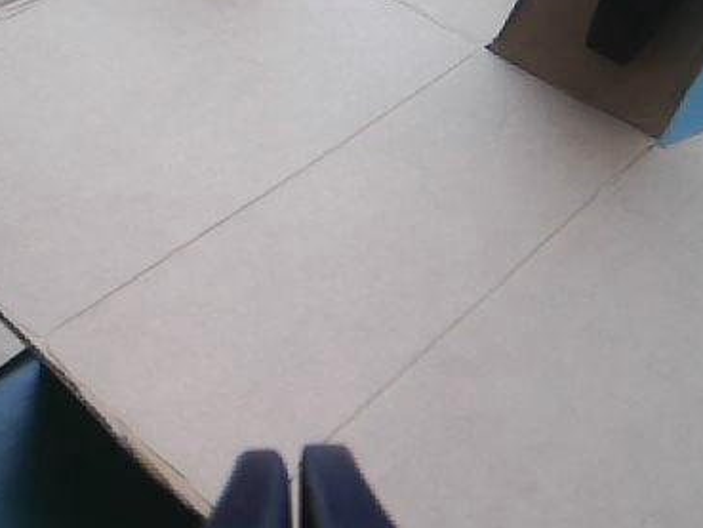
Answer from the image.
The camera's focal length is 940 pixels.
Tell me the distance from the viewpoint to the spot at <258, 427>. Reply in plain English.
Depth: 320 millimetres.
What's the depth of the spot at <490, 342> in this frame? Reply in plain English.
The spot at <490, 342> sits about 360 millimetres away.
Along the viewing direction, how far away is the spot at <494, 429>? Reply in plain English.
Depth: 333 millimetres.
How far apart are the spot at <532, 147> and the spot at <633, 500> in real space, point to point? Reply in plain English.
Approximately 180 millimetres.
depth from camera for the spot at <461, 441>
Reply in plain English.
328 millimetres from the camera.
